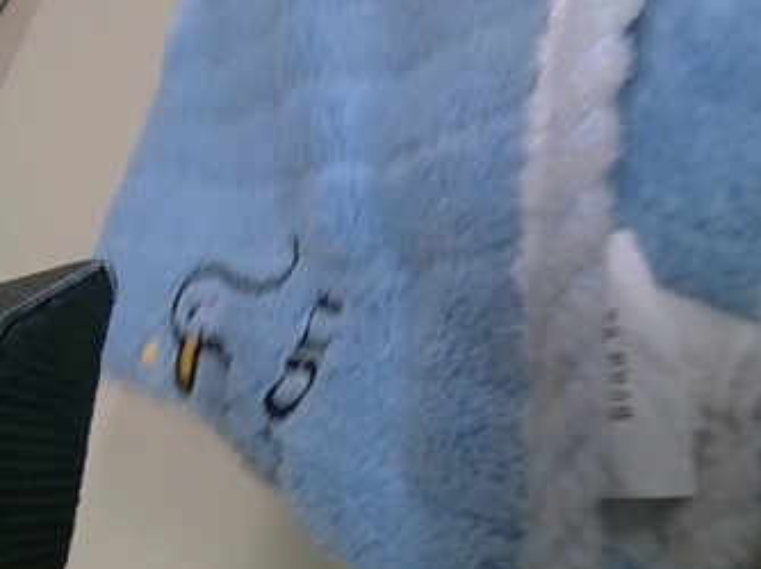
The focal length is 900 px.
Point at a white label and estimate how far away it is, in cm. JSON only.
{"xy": [648, 392], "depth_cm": 7.6}
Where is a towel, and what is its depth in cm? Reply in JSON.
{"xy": [511, 217], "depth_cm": 8.8}
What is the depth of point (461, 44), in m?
0.103
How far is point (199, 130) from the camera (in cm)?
17.0
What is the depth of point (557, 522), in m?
0.077
